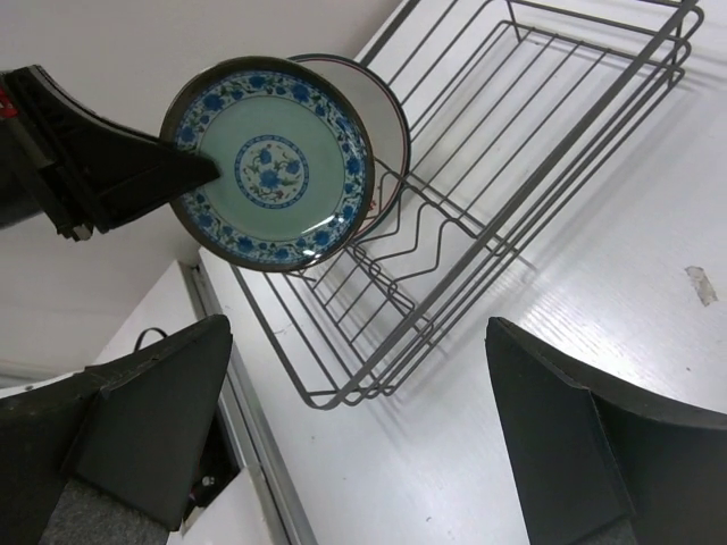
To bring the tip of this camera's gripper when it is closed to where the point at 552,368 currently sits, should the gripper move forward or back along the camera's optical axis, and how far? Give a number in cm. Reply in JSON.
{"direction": "back", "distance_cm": 5.3}

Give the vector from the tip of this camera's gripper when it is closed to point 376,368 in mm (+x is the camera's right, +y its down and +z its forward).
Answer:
(9, 80, 294)

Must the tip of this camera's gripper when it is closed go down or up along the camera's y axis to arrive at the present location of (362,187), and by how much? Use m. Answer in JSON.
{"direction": "up", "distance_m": 0.077}

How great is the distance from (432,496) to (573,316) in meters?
0.188

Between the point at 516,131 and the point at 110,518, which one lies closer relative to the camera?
the point at 110,518

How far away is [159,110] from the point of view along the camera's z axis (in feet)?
1.966

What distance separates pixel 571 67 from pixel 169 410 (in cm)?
47.1

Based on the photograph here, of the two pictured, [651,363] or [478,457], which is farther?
[478,457]

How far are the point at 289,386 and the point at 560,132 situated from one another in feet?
1.272

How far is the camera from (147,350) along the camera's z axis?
0.108 m

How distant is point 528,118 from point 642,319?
0.742 feet

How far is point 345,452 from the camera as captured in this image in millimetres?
431

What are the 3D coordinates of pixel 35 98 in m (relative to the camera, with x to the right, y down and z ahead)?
(-0.189, -0.096, 0.247)

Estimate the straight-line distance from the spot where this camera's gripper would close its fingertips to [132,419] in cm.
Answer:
7.4

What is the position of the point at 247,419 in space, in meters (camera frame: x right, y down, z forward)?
(-0.150, 0.179, 0.528)

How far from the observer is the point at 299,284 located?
1.818 feet

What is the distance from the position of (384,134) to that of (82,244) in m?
0.496

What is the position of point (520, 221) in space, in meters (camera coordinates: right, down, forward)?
(0.129, -0.041, 0.391)

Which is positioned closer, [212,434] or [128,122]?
[212,434]

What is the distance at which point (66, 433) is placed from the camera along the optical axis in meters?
0.071

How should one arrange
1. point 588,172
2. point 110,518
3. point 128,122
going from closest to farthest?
point 110,518, point 588,172, point 128,122

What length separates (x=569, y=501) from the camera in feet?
0.279

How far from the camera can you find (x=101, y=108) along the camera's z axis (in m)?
0.564

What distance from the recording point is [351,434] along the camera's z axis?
43.5 cm

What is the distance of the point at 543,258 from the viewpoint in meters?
0.386

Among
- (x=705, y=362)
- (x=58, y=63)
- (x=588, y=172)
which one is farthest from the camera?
(x=58, y=63)

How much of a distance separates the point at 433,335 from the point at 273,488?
0.238 metres
